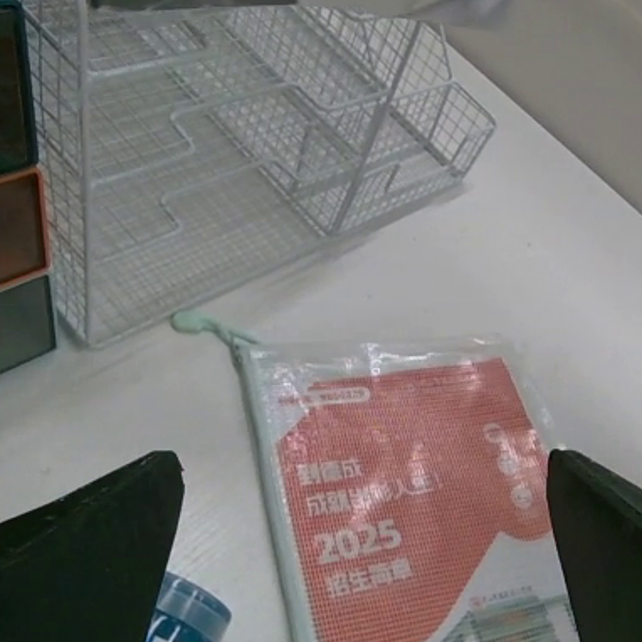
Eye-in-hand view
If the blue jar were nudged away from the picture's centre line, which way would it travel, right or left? left
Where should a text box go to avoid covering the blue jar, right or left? right
